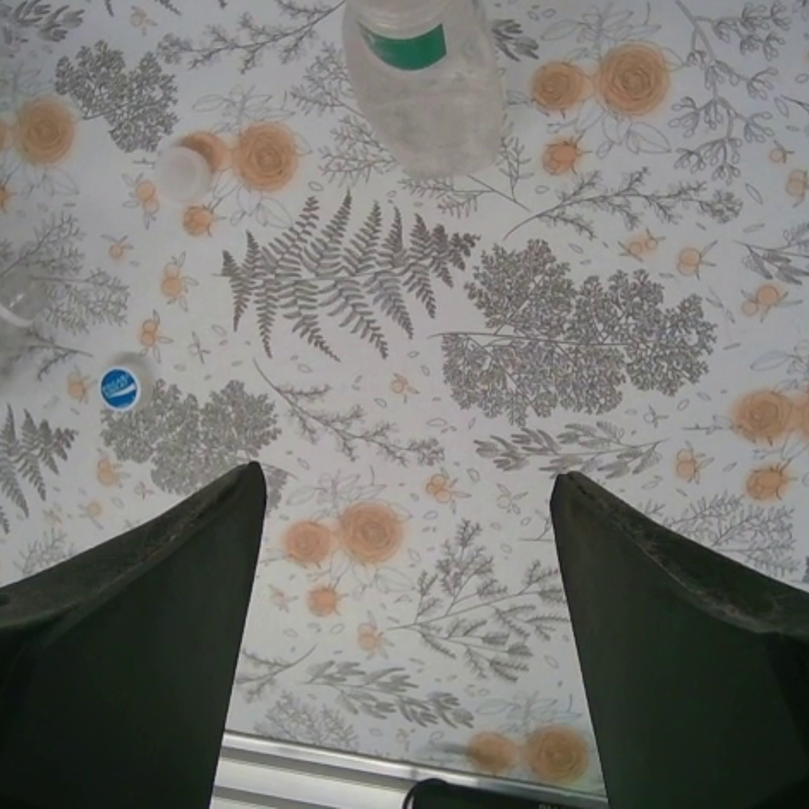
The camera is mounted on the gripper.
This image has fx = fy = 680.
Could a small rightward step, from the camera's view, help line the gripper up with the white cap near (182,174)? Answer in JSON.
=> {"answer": "no"}
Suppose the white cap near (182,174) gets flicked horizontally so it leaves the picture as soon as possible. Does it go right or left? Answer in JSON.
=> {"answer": "left"}
